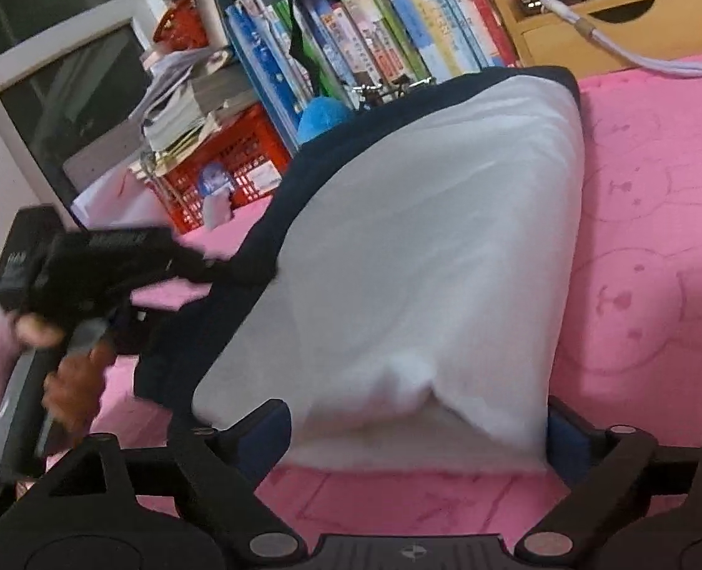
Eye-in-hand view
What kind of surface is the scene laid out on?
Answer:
A pink cloth with animal faces
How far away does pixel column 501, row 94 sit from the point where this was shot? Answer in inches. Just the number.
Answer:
11.0
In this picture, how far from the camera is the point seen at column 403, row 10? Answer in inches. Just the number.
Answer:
20.4
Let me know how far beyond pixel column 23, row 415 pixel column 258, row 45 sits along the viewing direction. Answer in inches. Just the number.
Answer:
14.7
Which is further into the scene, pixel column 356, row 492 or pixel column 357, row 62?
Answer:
pixel column 357, row 62
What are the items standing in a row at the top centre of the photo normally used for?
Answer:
They are normally used for reading.
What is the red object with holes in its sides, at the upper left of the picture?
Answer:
A plastic basket
